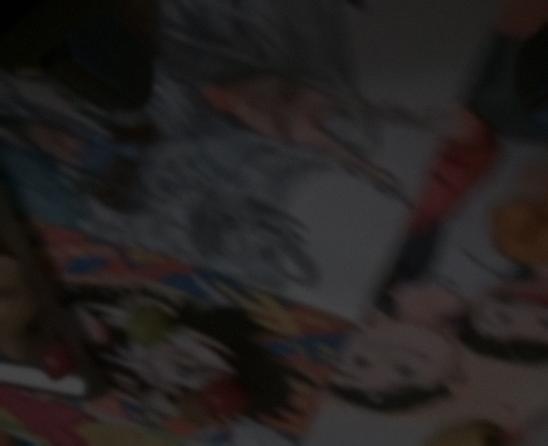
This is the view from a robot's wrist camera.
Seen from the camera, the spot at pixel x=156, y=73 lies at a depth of 20 cm.
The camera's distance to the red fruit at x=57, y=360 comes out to 40 cm.
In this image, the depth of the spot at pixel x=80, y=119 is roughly 23 cm.
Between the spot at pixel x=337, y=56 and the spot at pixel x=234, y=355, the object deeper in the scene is the spot at pixel x=234, y=355.
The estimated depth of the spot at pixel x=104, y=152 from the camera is 24 cm.
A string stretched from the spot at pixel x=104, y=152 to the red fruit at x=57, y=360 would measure 22 cm.
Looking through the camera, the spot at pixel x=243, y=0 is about 17 cm away.
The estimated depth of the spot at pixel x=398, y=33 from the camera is 17 cm.
